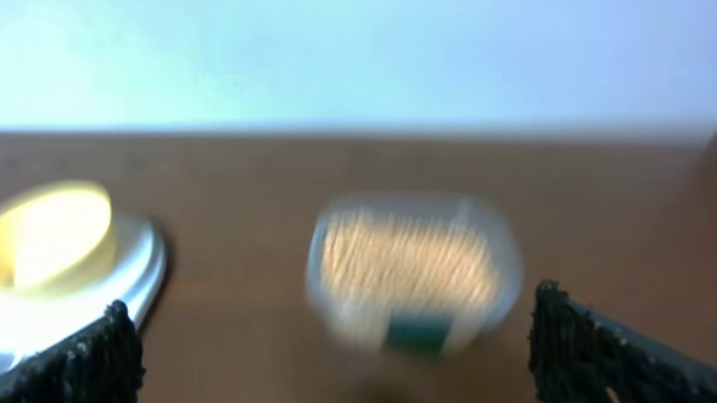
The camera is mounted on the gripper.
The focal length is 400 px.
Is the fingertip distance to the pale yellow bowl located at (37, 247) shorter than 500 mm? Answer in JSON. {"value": true}
